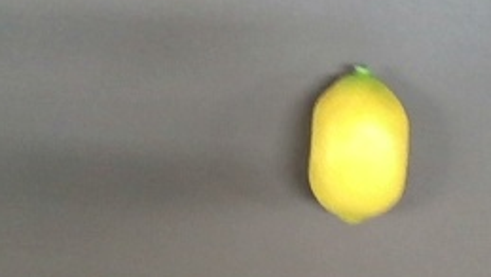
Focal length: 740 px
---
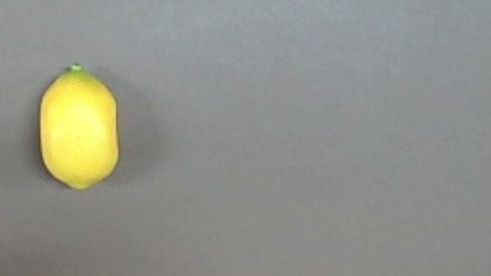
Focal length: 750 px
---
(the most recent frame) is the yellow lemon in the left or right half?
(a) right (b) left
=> b
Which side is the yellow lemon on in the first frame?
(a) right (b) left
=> a
